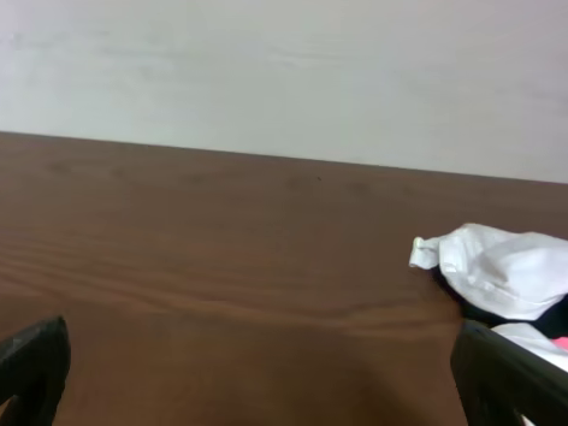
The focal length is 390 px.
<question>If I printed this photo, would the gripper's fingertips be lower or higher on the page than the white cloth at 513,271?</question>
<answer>lower</answer>
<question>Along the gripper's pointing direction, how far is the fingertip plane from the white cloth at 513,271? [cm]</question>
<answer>18.0</answer>
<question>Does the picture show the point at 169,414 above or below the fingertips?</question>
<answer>below</answer>
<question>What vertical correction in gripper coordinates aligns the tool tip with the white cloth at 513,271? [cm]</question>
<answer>down: 9.6</answer>
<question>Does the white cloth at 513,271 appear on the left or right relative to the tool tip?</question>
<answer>right</answer>
